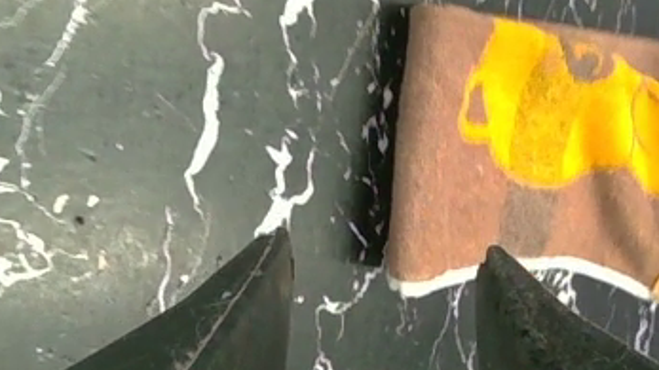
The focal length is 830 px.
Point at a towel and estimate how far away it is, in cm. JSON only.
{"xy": [557, 150], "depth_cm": 44.8}
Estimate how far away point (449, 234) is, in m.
0.388
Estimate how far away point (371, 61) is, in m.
0.376
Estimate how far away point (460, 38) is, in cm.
37.0
